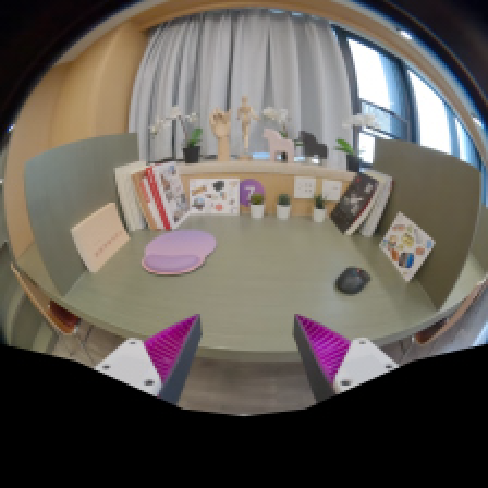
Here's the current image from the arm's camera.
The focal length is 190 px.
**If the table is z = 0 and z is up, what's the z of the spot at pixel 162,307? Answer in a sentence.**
It's 0.0 inches up.

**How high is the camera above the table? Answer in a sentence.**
It's 11.7 inches up.

